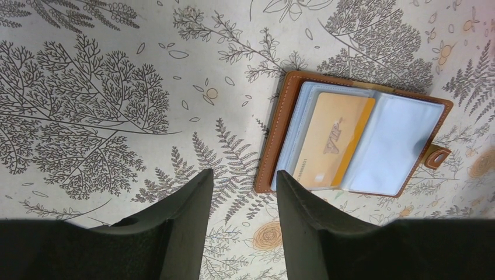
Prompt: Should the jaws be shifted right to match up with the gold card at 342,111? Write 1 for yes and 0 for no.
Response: 1

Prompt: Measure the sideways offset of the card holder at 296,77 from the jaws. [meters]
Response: 0.03 m to the right, roughly.

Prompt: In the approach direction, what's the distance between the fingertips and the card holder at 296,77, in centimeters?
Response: 6 cm in the pointing direction.

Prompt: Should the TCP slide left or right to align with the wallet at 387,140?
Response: Easy: right.

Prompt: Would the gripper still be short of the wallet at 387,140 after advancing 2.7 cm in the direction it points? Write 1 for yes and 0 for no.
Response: 1

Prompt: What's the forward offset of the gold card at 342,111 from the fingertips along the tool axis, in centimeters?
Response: Around 6 cm forward.

